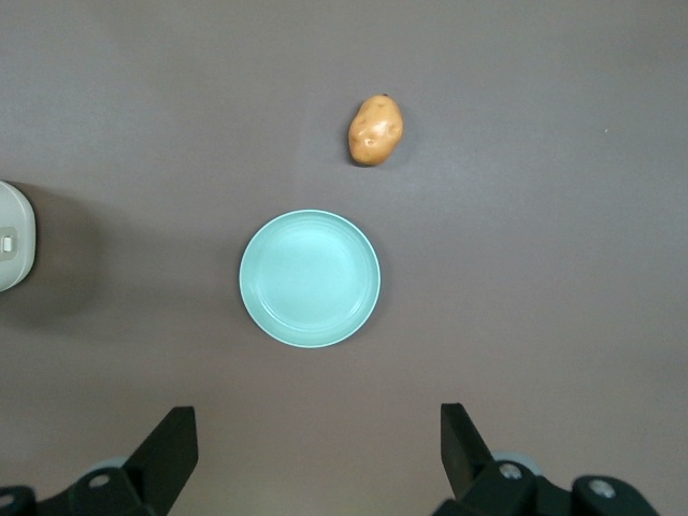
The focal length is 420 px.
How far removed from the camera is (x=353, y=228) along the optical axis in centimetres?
57.9

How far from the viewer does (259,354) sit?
624 millimetres

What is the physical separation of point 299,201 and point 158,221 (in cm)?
20.4

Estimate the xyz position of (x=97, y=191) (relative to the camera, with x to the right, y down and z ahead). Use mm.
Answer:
(-356, -95, 582)

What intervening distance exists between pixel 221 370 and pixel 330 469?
9.21 inches

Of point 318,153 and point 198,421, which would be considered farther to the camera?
point 198,421

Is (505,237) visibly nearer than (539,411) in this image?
Yes

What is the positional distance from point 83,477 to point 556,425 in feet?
2.36

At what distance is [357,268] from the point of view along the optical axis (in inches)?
23.55

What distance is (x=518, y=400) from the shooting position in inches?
25.53

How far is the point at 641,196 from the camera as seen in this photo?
0.61m

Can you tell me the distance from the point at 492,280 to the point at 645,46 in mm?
391

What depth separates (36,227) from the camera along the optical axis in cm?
58.6

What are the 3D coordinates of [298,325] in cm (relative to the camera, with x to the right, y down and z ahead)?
(-7.4, 9.7, 60.8)

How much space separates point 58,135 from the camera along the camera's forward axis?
570mm

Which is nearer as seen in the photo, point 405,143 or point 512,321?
point 405,143

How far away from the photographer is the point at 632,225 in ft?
2.02

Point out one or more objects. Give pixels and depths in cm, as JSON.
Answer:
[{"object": "rice cooker", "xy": [11, 249], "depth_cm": 52.8}]
